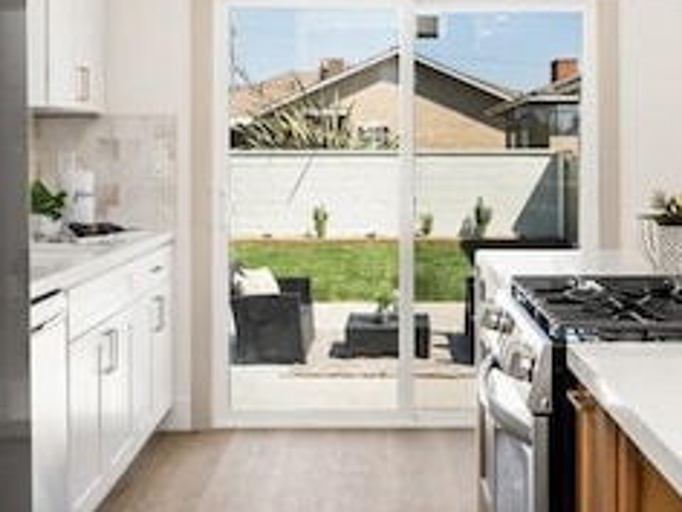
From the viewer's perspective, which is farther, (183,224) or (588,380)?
(183,224)

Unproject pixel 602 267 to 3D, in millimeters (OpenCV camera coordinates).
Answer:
(762, 33, 3369)

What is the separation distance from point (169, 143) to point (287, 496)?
1773mm

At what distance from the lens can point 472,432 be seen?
522 centimetres

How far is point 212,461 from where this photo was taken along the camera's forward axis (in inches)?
190

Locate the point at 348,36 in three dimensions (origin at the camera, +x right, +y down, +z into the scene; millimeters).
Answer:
(35, -1008, 5317)

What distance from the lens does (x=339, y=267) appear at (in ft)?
17.8

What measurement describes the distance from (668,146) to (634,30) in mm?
547

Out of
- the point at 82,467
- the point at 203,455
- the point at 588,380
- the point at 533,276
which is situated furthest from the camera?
the point at 203,455

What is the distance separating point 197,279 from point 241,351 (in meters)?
0.40

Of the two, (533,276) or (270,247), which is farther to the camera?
(270,247)

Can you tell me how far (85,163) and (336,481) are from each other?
1862 mm

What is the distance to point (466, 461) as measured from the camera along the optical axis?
4.73m

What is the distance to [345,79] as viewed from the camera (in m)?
5.34

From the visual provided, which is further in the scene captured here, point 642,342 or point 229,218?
point 229,218

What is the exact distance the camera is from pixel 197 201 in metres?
5.29

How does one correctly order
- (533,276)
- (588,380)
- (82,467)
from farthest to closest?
1. (82,467)
2. (533,276)
3. (588,380)

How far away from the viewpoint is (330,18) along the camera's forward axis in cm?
532

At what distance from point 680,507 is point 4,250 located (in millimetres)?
1204

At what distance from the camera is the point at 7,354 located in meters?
2.10

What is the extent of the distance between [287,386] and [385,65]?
1541 millimetres

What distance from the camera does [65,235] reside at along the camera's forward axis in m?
4.71

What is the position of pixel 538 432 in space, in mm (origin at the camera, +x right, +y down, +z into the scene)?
(347, 306, 2043)
